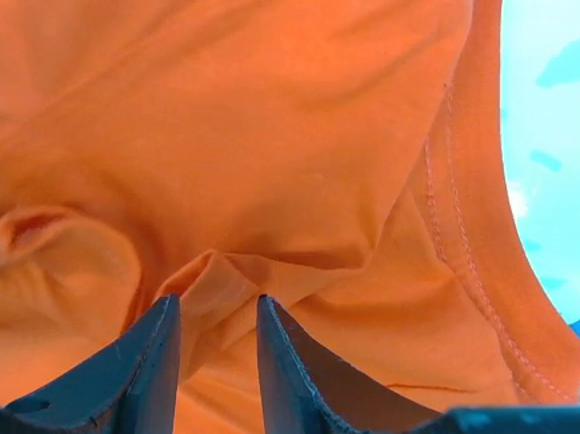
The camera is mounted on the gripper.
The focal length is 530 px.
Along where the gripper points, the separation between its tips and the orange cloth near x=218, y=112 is 6.1 cm.
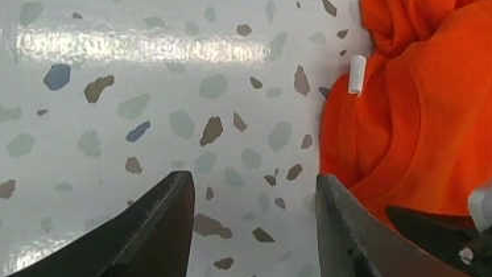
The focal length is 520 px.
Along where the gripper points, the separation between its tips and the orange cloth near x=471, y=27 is 17.6 cm.
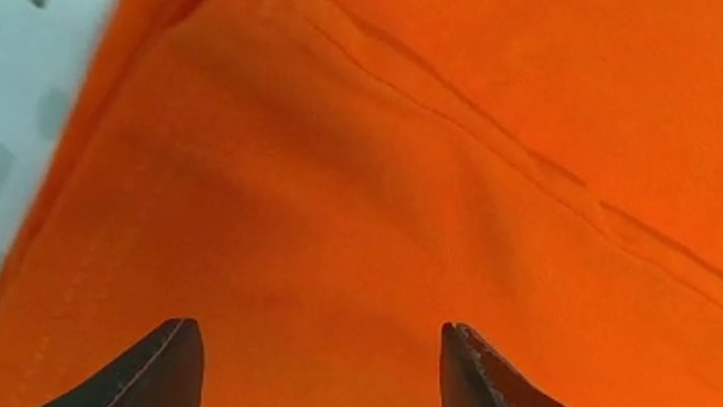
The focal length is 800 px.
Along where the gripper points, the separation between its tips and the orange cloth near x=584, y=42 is 8.8 cm.
